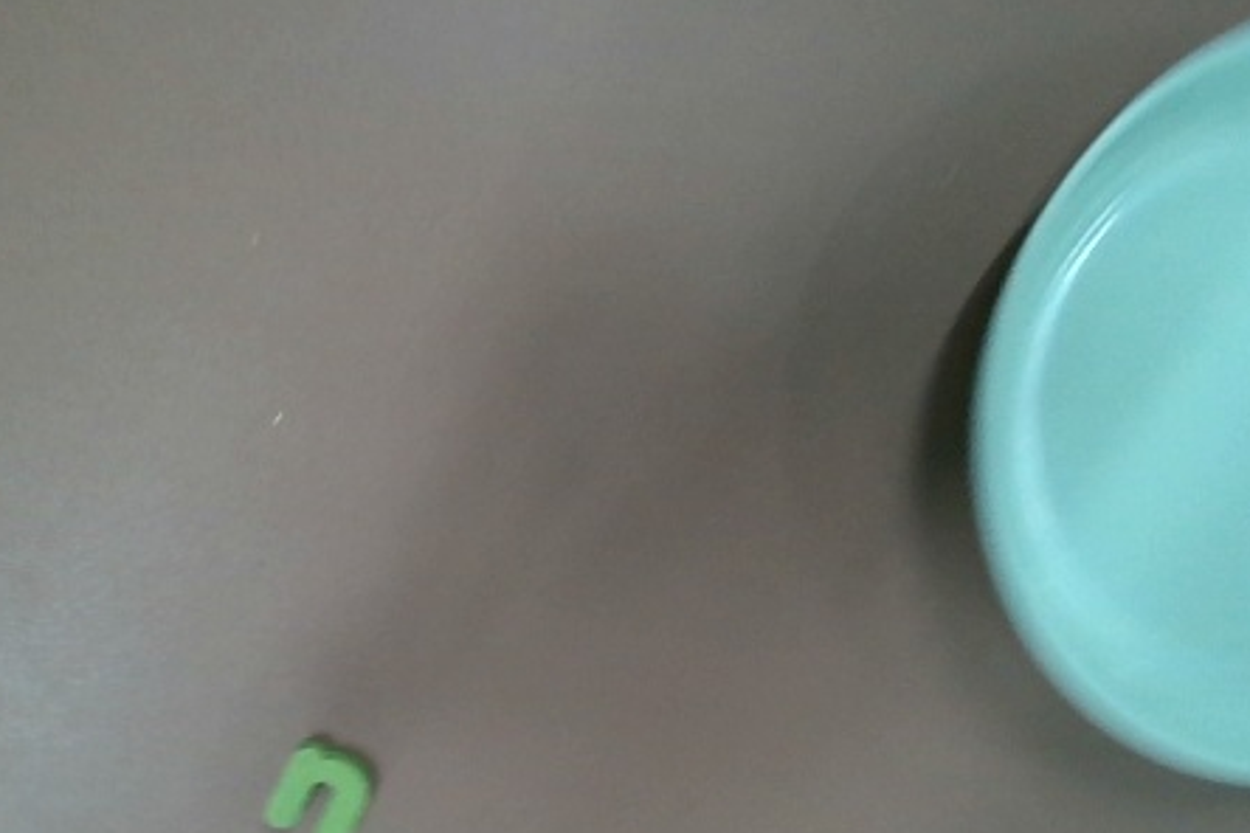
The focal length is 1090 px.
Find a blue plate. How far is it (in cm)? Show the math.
Location: (1189, 412)
Endpoints: (1189, 57), (1189, 769)
Apparent span = 769 - 57 = 712 px
Physical span ~ 17.9 cm
Distance from the camera = focal length * physical span / apparent span = 1090 * 17.9 / 712 = 27.4 cm
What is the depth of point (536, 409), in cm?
28.8
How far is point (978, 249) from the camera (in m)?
0.29
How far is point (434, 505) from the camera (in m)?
0.29
